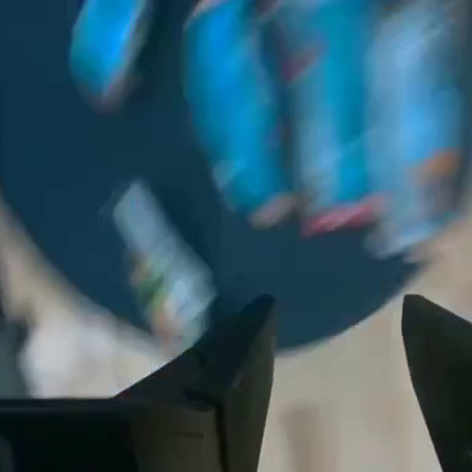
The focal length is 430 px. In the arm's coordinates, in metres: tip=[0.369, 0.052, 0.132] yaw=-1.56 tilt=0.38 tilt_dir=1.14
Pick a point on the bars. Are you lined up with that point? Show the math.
Bars: at (310, 118)
Going straight down, the gripper lands at: (400, 229)
Error right in the picture ≈ -0.050 m
Error up in the picture ≈ 0.058 m
Picture right, in the arm's axes = (cos(yaw), sin(yaw)) = (cos(-1.56), sin(-1.56)) = (0.011, -1.000)
Picture up, in the arm's axes = (-sin(yaw), cos(yaw)) = (1.000, 0.011)
Move = error right × picture right + error up × picture up = -0.050 × (0.011, -1.000) + 0.058 × (1.000, 0.011) = (0.057, 0.051) m
New position = tip + move = (0.369, 0.052) + (0.057, 0.051) = (0.426, 0.103) m
Distance to move = √(0.057² + 0.051²) = 0.076 m
Lined up (within 0.02 m)? 0.076 ≥ 0.02, so no
